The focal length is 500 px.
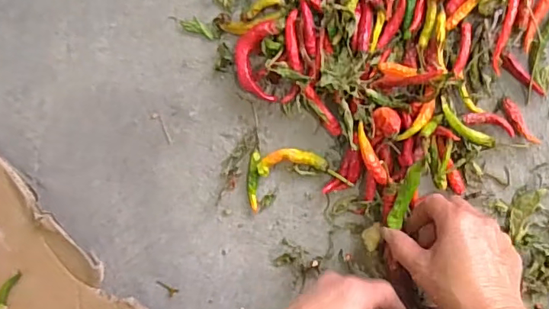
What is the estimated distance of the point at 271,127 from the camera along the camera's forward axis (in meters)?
0.53

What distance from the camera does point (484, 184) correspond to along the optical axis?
1.546 feet

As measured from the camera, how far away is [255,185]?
525 mm

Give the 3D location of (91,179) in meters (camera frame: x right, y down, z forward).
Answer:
(-0.200, 0.027, 0.574)

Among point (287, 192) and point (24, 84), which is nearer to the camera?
point (287, 192)

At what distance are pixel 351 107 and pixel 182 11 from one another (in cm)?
21.3

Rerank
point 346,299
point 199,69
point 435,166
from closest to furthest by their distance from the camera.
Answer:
point 346,299 < point 435,166 < point 199,69

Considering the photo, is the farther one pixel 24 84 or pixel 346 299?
pixel 24 84

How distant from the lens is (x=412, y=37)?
0.48 meters

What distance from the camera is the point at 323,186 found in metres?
0.51

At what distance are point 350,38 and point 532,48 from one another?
0.17 metres

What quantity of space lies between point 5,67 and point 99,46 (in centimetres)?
11.0

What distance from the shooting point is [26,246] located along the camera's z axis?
56.5cm

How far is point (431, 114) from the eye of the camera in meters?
0.45

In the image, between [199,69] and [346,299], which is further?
[199,69]

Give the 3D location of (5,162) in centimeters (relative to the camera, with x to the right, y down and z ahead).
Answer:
(-29.1, 0.9, 57.4)

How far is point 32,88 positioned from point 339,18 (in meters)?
0.35

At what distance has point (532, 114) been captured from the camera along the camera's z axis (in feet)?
1.52

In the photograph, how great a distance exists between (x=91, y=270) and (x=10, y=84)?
23.0 centimetres

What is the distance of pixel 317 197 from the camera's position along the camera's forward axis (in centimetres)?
51.2

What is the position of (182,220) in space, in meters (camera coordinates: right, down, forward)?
(-0.097, 0.070, 0.550)

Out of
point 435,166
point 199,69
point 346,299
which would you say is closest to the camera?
point 346,299

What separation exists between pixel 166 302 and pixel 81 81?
26.0cm
